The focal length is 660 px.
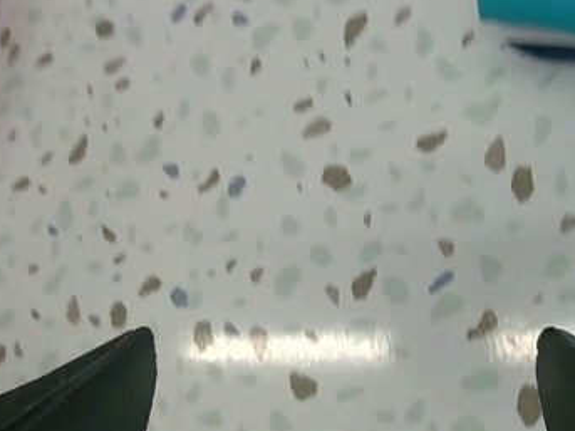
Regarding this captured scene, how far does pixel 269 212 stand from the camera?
424 millimetres

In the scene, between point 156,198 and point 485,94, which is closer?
point 485,94

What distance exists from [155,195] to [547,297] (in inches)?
10.71

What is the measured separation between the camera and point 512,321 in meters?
0.335

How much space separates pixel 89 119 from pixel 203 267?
0.167m

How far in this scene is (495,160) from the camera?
36.5 cm

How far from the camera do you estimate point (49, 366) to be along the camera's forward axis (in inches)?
18.47

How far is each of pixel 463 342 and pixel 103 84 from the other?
34.1 cm

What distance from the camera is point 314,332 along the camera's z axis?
0.385 meters

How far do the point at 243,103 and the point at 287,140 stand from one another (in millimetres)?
47

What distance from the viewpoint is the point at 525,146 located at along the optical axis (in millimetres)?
359

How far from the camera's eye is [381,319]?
0.368 meters

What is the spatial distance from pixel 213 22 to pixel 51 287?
0.736 feet

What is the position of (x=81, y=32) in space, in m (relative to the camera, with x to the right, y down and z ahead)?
(-0.164, -0.145, 0.556)

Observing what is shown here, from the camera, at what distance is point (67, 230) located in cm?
49.9

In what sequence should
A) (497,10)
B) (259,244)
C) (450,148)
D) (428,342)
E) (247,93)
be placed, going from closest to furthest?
(497,10), (428,342), (450,148), (259,244), (247,93)

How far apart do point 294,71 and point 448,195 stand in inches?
5.60

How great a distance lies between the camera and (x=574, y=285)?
326mm

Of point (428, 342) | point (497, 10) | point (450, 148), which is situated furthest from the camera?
point (450, 148)

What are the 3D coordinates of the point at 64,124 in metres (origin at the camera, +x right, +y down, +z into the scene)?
(-0.171, -0.069, 0.533)

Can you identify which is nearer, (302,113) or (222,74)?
(302,113)

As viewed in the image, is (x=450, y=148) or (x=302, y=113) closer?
(x=450, y=148)

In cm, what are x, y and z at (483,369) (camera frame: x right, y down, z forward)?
(10.3, 8.1, 33.4)
